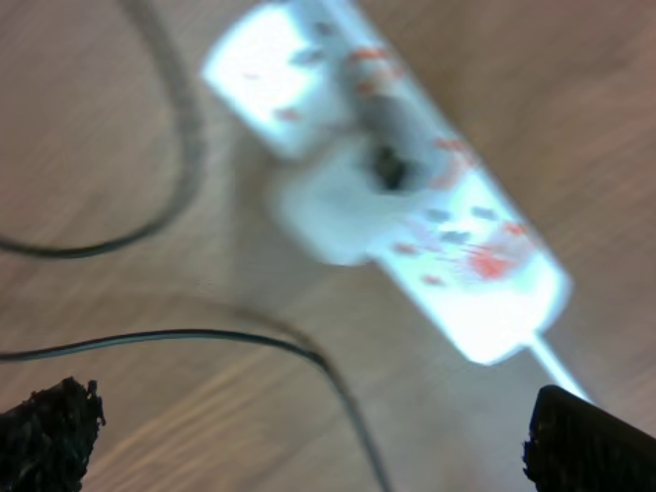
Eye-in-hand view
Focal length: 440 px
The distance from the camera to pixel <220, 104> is 22.2 cm.
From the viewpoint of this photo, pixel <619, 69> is 22.1 cm away.
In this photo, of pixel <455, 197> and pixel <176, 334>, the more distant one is pixel <176, 334>.
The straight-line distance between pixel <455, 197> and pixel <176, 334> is 17.5 cm.
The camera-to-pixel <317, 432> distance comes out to 28.3 cm.
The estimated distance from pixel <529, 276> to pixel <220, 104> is 17.9 cm.
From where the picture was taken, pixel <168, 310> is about 25.6 cm away.
